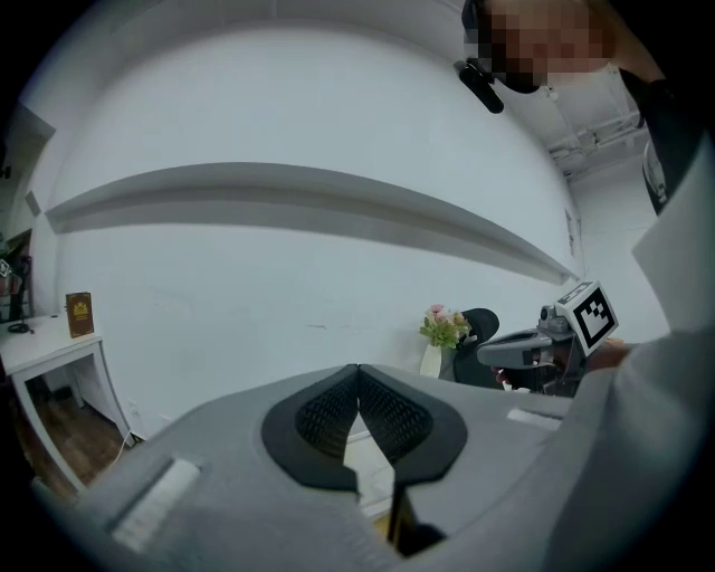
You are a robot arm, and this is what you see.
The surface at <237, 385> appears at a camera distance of 54.3 cm.
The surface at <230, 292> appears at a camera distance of 55.4 cm.
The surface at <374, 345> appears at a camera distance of 68.9 cm.
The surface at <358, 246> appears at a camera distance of 68.2 cm.
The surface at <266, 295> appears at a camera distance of 58.8 cm.
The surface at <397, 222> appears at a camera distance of 73.0 cm.
